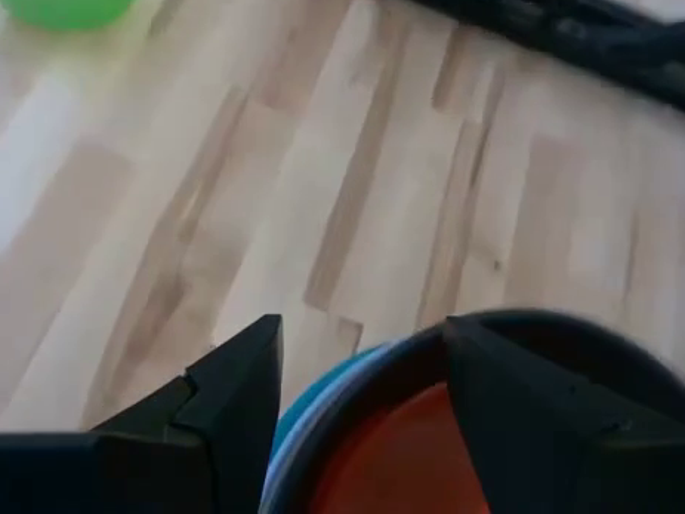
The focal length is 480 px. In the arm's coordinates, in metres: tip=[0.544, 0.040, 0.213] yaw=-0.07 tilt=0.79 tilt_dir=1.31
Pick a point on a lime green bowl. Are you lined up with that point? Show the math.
Lime green bowl: pixel (61, 5)
Where the gripper would land if it went straight down: (278, 417)
Error right in the image ≈ -0.161 m
Error up in the image ≈ 0.258 m
Image right, in the arm's axes = (cos(yaw), sin(yaw)) = (cos(-0.07), sin(-0.07)) = (0.998, -0.070)
Image up, in the arm's axes = (-sin(yaw), cos(yaw)) = (0.070, 0.998)
Move = error right · image right + error up · image up = -0.161 · (0.998, -0.070) + 0.258 · (0.070, 0.998) = (-0.143, 0.269) m
Target = tip + move = (0.544, 0.040) + (-0.143, 0.269) = (0.401, 0.309) m
Length of the move = √((-0.143)² + 0.269²) = 0.305 m
Lined up (within 0.02 m)? 0.305 ≥ 0.02, so no
